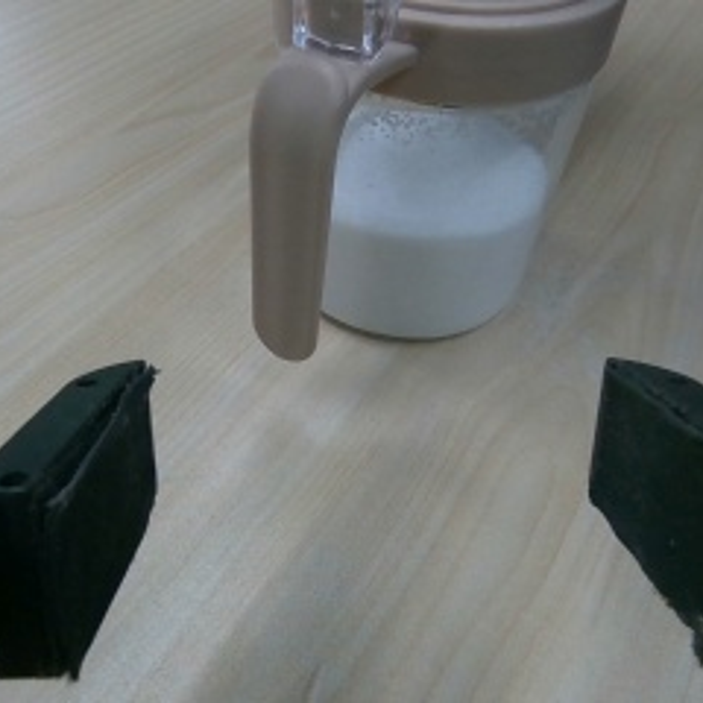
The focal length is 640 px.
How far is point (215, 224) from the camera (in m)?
0.224
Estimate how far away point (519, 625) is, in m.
0.139
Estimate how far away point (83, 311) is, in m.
0.195
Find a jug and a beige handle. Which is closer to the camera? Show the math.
Jug: at (417, 112), depth ≈ 13.7 cm
Beige handle: at (314, 86), depth ≈ 11.3 cm
Depths: 11.3 < 13.7
Closer to the camera: beige handle
